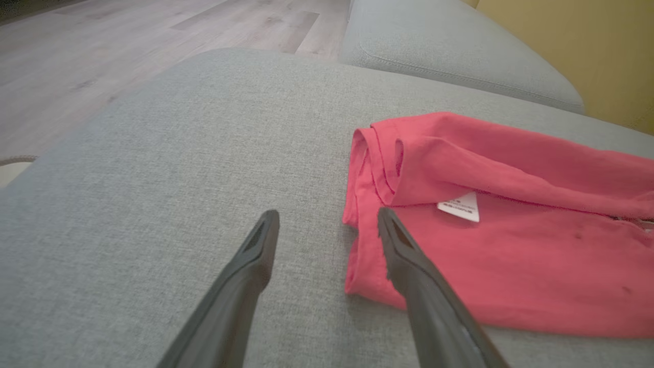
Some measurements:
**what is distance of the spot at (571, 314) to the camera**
127mm.

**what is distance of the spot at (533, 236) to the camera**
157mm.

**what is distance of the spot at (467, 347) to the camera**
56mm.

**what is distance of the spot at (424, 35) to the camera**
555mm.

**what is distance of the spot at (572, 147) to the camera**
174mm.

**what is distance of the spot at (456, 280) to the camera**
135mm.

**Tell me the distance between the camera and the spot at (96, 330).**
110mm.

